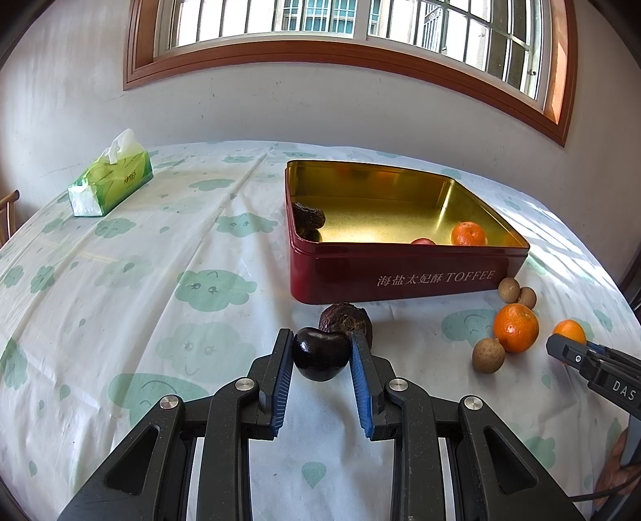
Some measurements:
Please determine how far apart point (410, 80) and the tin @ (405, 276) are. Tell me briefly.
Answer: Around 63 cm, point to point.
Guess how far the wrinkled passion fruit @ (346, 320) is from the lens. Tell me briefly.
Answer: 14 cm.
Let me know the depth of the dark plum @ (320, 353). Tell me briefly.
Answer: 11 cm.
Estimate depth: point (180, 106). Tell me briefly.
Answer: Roughly 58 cm from the viewpoint.
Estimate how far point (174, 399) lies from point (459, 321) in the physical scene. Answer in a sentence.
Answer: That's roughly 19 cm.
